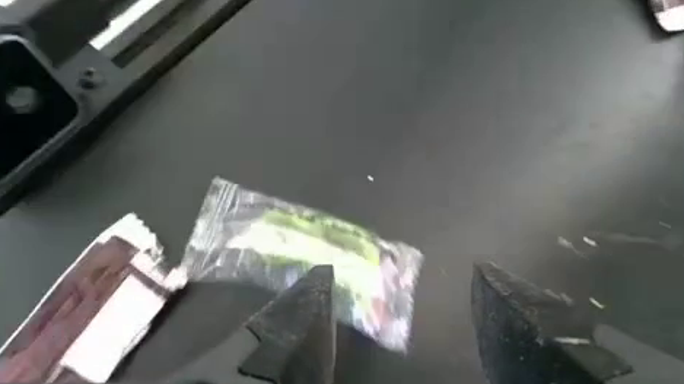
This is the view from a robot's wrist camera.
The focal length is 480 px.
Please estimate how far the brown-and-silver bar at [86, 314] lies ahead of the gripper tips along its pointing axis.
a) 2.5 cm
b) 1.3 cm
a)
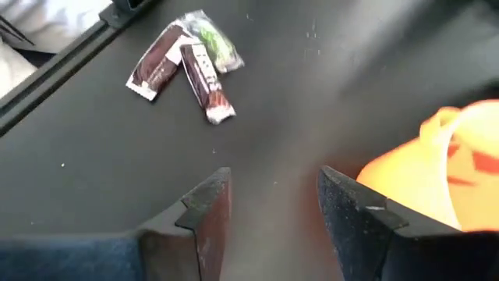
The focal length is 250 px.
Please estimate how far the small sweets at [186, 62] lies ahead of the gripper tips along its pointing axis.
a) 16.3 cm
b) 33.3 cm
a)
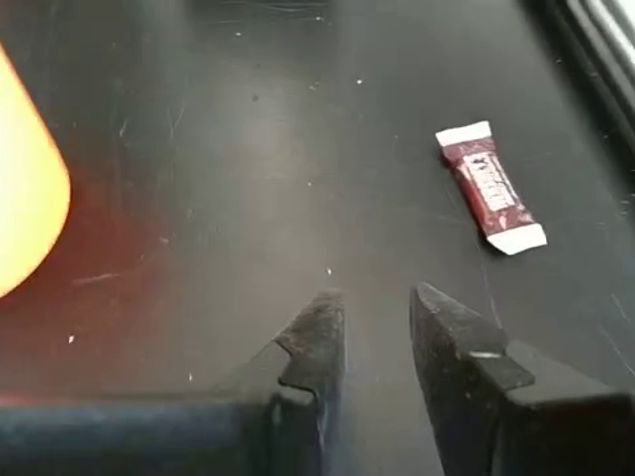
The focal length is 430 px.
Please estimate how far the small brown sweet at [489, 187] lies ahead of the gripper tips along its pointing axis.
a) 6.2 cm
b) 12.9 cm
b)
